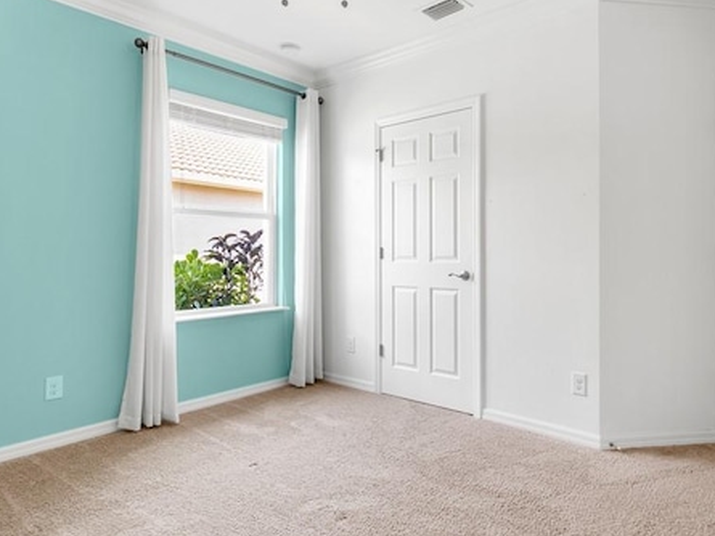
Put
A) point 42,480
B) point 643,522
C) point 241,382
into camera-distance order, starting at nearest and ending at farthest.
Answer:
point 643,522
point 42,480
point 241,382

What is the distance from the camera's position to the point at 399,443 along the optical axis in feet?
9.73

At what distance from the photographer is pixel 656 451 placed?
2639 millimetres

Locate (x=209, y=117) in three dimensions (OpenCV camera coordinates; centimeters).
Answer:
(-104, -108, 384)

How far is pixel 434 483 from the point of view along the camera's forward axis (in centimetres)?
241

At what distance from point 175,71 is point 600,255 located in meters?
3.02

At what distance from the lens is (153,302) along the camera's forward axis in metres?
3.43

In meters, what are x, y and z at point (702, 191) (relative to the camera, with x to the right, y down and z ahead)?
(1.98, -0.44, 2.72)

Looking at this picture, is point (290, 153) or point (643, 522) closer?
point (643, 522)

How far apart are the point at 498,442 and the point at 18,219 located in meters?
2.95

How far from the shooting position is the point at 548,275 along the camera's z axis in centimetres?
301

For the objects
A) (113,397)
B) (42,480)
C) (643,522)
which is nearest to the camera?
(643,522)

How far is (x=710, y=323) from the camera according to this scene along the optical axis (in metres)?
2.72

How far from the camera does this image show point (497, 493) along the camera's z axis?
227cm

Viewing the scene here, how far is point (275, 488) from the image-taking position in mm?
2438

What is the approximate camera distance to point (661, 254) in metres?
2.74

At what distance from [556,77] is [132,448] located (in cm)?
328

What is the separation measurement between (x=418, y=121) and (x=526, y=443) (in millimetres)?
2352

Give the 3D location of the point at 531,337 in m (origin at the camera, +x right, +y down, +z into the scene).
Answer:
(1.10, 0.44, 3.10)

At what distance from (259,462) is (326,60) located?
306 centimetres

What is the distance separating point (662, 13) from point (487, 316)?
206 centimetres

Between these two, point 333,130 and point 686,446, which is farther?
point 333,130
